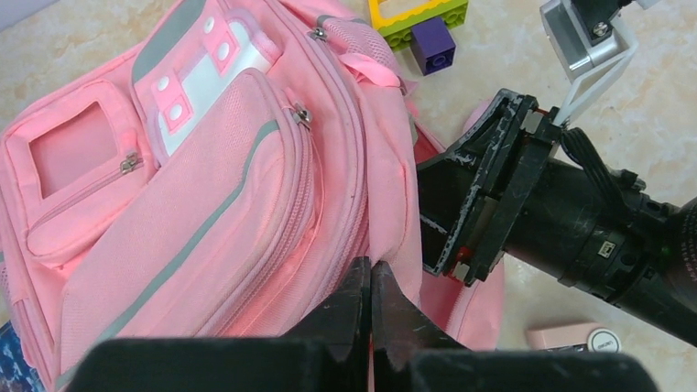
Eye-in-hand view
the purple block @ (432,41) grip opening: 4 centimeters
